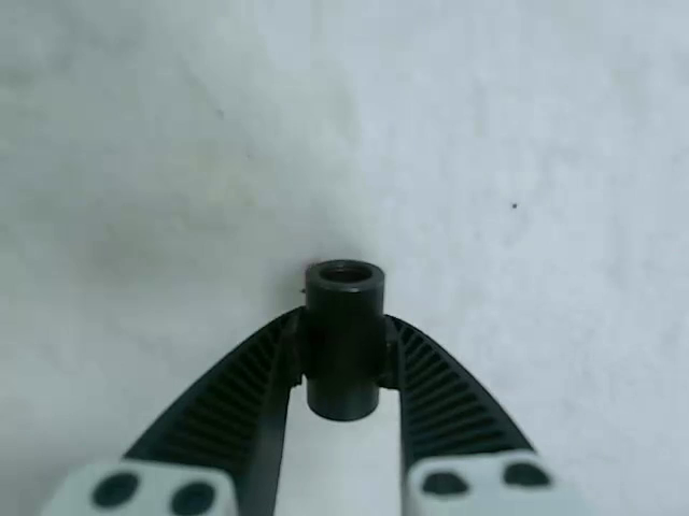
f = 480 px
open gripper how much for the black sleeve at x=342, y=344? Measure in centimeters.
1.9 cm
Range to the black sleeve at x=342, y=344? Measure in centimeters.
11.1 cm
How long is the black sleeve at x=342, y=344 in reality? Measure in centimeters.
4.0 cm
